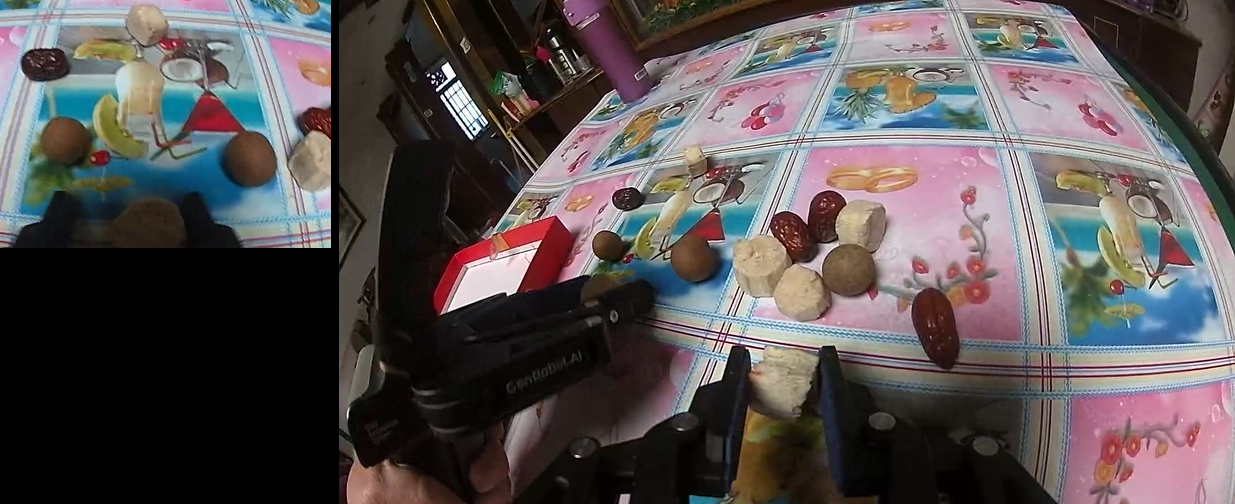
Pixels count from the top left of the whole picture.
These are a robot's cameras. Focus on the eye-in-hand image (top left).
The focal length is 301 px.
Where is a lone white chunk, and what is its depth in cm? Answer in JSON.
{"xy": [147, 24], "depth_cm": 16.9}
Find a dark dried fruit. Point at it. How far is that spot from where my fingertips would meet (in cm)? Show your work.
Where the fingertips would meet: at (124, 204), depth ≈ 13.1 cm
Dark dried fruit: at (45, 64), depth ≈ 15.5 cm
Forward = object depth - fingertip depth = 15.5 - 13.1 = 2.4 cm
Right of the fingertips ≈ -4.3 cm
Down from the fingertips ≈ -6.8 cm
Straight-line distance = √(forward² + right² + down²) = √(2.4² + (-4.3)² + (-6.8)²) = 8.4 cm
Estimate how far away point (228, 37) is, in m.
0.19
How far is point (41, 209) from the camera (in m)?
0.12
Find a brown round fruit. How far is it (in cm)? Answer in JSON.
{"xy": [148, 232], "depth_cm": 9.6}
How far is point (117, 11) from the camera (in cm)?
20.1
